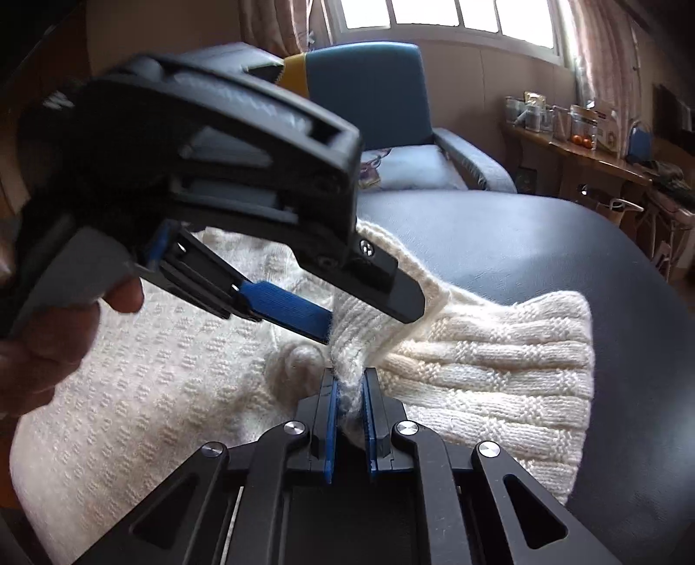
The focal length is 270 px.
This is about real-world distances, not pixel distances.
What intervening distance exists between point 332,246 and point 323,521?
14.4 centimetres

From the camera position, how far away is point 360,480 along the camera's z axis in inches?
5.05

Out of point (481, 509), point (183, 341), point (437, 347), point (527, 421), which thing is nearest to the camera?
point (481, 509)

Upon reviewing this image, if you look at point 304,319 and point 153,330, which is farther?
point 153,330

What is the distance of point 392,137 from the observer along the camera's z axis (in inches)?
29.79

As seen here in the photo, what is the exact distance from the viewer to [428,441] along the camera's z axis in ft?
0.22

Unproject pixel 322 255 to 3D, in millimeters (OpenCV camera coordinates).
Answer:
(-6, -14, 83)

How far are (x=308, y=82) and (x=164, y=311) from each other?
82.7cm

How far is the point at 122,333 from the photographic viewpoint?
0.25m

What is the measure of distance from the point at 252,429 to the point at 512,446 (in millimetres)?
157

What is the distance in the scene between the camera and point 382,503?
11.7cm

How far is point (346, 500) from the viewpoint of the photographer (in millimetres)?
121

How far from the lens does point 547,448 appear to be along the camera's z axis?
0.300ft

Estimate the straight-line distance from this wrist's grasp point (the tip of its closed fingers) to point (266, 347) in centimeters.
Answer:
10.3

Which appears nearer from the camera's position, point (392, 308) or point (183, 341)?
point (392, 308)

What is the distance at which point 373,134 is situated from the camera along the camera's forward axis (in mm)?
756

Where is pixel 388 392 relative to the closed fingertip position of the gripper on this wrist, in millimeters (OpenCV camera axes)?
(24, 16, 15)

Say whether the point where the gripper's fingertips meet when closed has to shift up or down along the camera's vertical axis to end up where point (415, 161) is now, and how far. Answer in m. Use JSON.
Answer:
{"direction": "up", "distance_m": 0.418}

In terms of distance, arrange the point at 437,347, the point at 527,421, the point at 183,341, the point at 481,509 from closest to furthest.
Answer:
the point at 481,509 → the point at 527,421 → the point at 437,347 → the point at 183,341

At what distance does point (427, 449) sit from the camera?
6.4 cm

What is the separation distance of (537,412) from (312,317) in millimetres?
132

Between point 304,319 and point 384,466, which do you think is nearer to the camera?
point 384,466

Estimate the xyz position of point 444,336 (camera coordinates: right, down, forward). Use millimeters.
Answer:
(61, 22, 153)

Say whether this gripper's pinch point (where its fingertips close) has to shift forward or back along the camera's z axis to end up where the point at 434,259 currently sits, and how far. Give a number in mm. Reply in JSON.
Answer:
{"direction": "forward", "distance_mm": 125}

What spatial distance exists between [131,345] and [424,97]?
100.4 centimetres

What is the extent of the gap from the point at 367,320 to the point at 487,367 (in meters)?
0.07

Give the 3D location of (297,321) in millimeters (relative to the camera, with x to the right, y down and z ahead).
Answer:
(-24, 12, 137)
